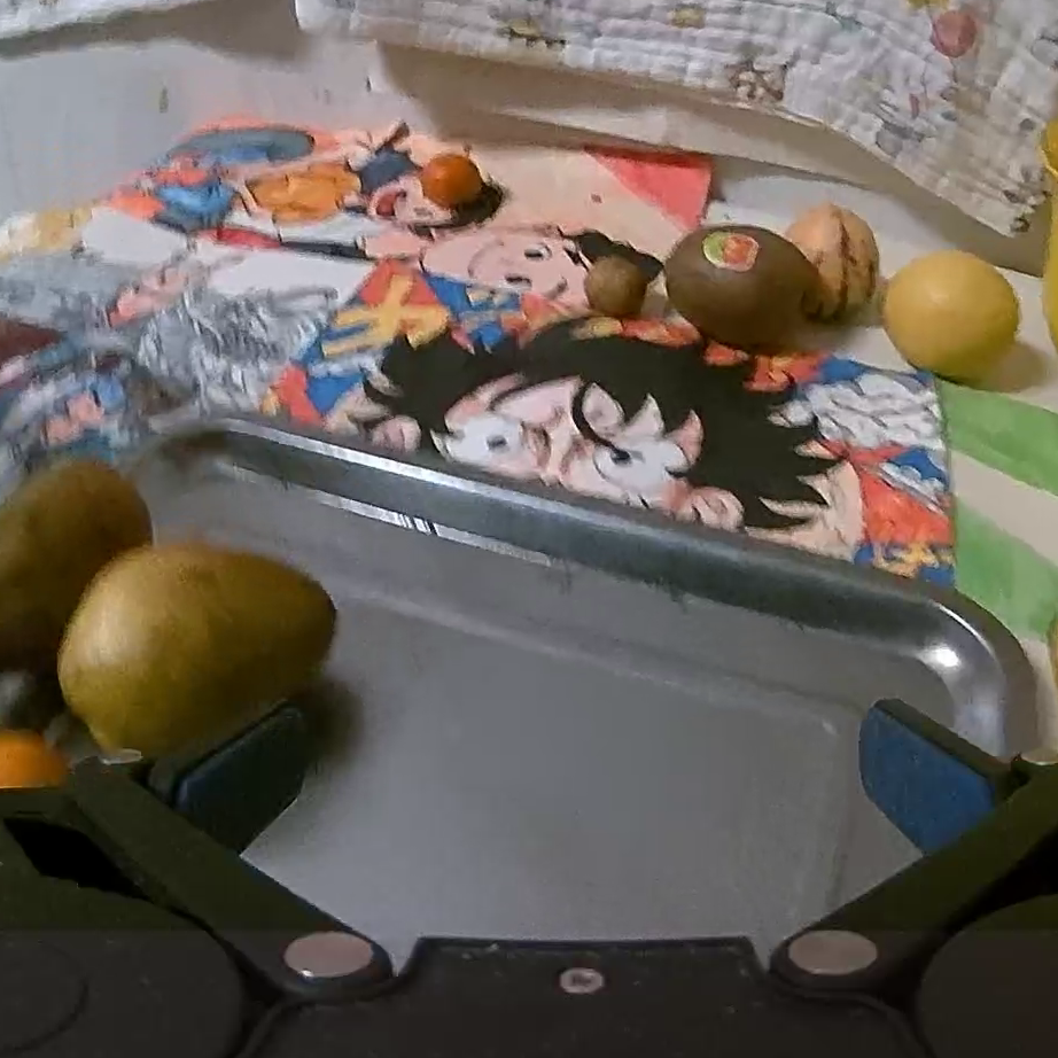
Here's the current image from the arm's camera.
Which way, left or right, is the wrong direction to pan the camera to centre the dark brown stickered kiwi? left
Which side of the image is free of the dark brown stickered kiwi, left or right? left
